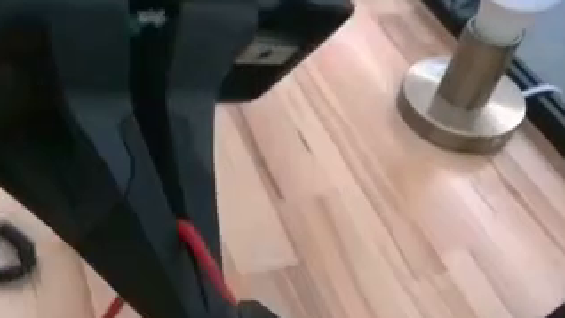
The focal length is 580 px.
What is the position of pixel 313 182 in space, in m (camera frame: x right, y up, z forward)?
(0.021, -0.018, 0.428)

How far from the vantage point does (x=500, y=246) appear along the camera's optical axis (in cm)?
42.2

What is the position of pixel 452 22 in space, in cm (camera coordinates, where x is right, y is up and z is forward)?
(15.7, 12.7, 59.5)

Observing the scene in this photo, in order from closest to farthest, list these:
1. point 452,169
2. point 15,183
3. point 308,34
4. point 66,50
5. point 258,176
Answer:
point 66,50
point 15,183
point 308,34
point 258,176
point 452,169

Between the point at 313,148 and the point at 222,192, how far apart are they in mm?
86

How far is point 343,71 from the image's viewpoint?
1.722ft

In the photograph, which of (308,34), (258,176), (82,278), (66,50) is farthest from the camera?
(258,176)

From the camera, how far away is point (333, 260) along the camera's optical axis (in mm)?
383

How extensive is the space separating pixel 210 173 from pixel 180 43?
0.101ft

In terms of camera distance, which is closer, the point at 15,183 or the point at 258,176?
the point at 15,183

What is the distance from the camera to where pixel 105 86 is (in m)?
0.121

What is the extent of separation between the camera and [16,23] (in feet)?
0.346

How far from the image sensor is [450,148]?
1.571ft

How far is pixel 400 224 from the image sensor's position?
41.6cm

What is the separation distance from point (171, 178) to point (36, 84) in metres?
0.036

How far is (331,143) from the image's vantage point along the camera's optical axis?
460 millimetres

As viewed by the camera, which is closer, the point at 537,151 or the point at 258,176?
the point at 258,176

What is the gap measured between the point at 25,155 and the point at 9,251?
235 mm

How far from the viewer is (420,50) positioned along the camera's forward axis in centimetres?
57.0

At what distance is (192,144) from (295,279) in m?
0.245

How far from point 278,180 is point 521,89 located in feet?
0.793

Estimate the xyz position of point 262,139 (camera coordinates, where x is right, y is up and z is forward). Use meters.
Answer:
(-0.017, 0.014, 0.447)
